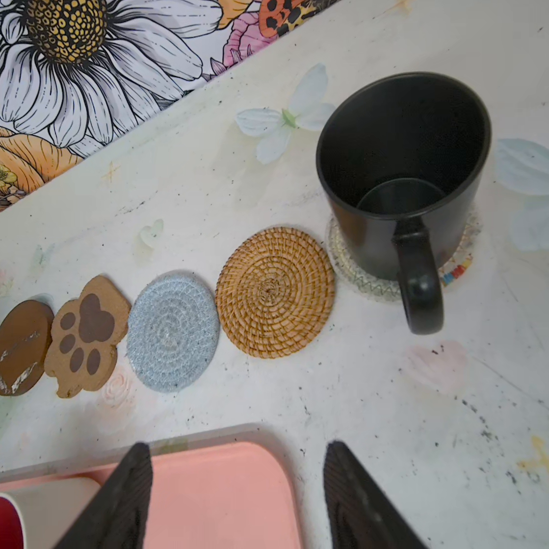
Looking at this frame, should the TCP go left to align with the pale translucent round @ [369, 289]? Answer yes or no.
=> No
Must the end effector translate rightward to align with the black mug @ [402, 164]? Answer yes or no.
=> Yes
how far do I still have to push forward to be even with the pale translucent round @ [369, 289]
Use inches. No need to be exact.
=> The along-axis distance from the fingertips to the pale translucent round @ [369, 289] works out to 6 in.
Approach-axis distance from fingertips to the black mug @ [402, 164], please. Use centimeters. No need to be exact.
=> The forward distance from the fingertips along the approach axis to the black mug @ [402, 164] is 18 cm.
